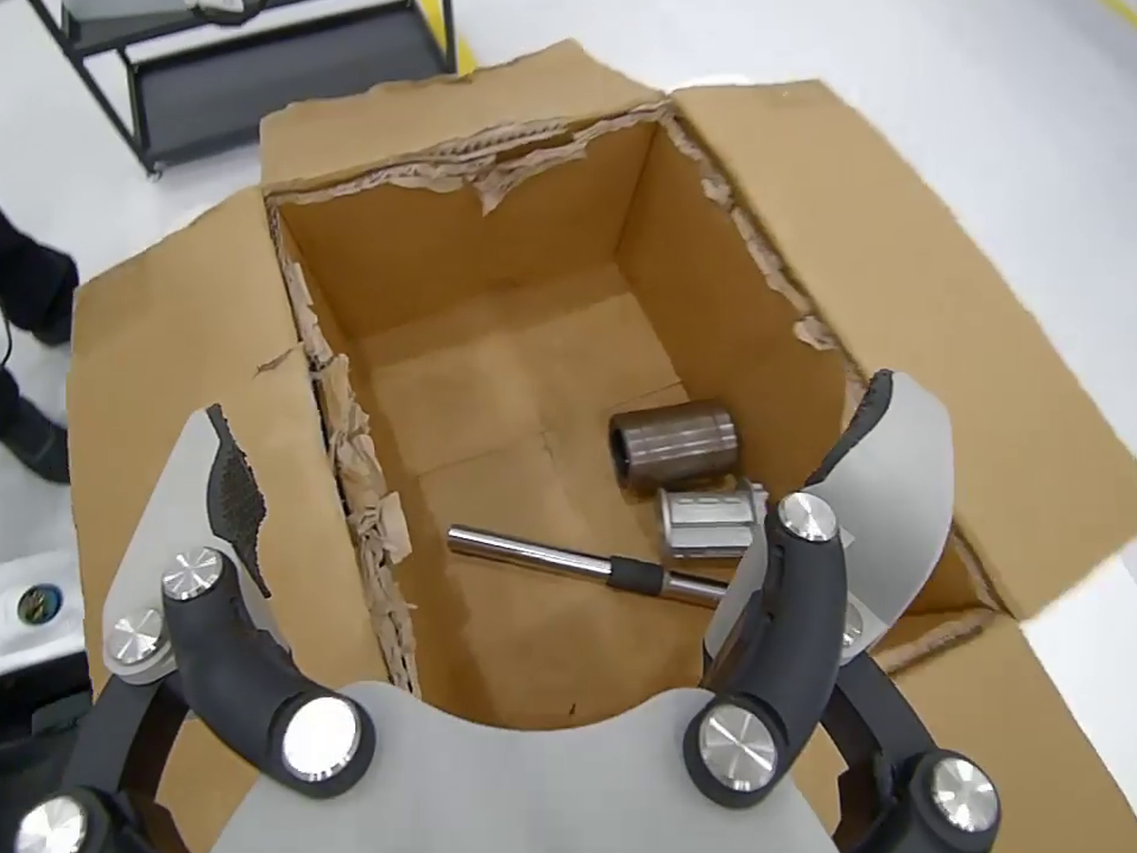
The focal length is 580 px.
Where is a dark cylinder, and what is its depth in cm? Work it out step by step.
Position in the image: (674, 446)
Endpoints: (668, 406), (681, 486)
Span in the image = sqrt((681 - 668)**2 + (486 - 406)**2) = 81 px
Real span ~ 5.0 cm
Depth = focal length * real span / span in the image = 580 * 5.0 / 81 = 35.8 cm
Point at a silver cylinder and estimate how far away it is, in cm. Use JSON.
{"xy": [709, 517], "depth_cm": 33.5}
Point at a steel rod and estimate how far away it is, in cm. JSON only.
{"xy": [557, 557], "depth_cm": 35.1}
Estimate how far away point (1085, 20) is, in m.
1.776
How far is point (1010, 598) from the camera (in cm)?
21.4
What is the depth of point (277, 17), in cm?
161.2
